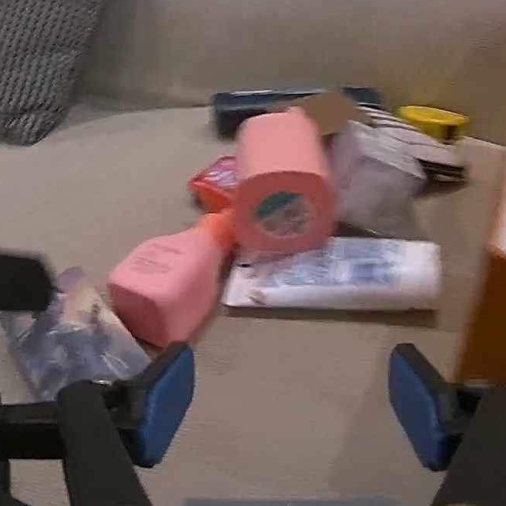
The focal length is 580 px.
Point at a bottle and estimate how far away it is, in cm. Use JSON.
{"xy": [164, 288], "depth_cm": 27.8}
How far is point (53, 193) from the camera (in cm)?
40.8
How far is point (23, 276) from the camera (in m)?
0.165
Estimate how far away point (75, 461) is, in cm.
6.8
